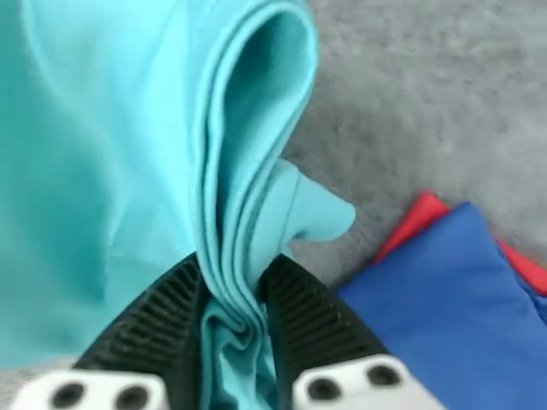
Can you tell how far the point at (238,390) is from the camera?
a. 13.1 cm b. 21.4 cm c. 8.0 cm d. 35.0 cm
a. 13.1 cm
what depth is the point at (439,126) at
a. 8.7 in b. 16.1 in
a. 8.7 in
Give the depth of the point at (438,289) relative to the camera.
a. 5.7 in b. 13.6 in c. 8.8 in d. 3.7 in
c. 8.8 in
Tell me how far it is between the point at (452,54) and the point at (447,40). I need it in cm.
0.8 cm
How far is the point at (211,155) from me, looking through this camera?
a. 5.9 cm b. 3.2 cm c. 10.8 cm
c. 10.8 cm
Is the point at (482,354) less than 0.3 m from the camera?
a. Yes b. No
a. Yes
